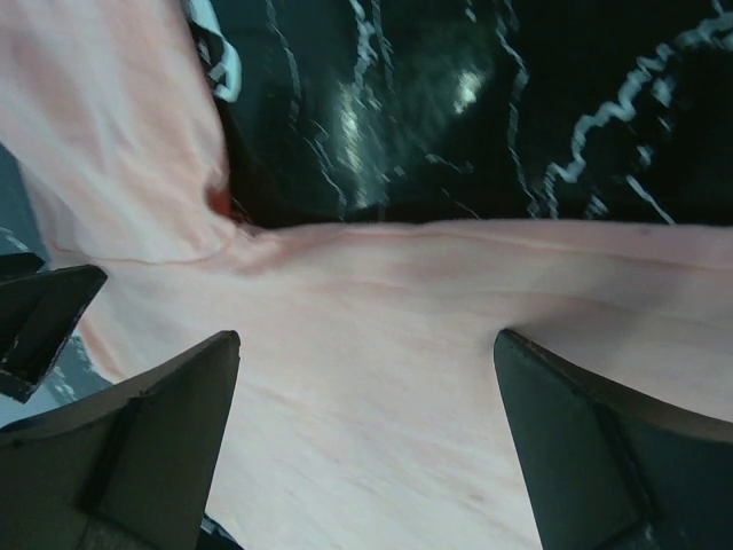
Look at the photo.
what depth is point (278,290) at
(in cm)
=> 20.1
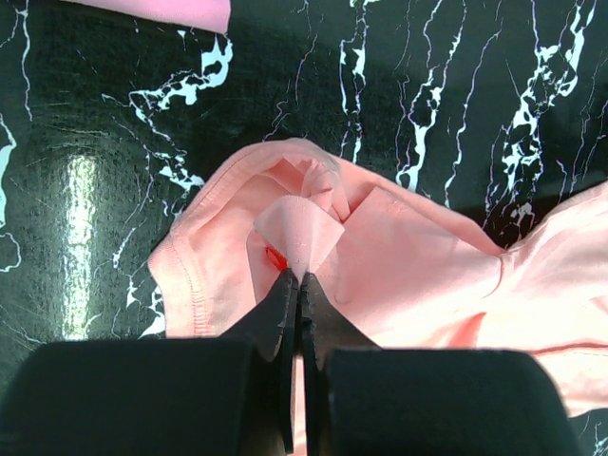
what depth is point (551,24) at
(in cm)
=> 28.2
